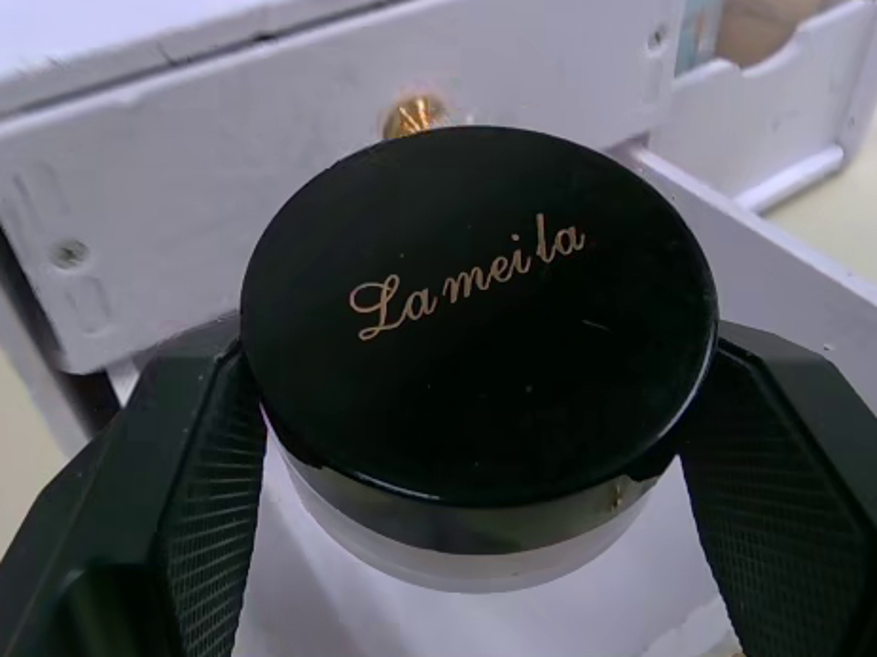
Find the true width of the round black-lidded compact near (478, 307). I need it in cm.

My estimate is 5.0 cm.

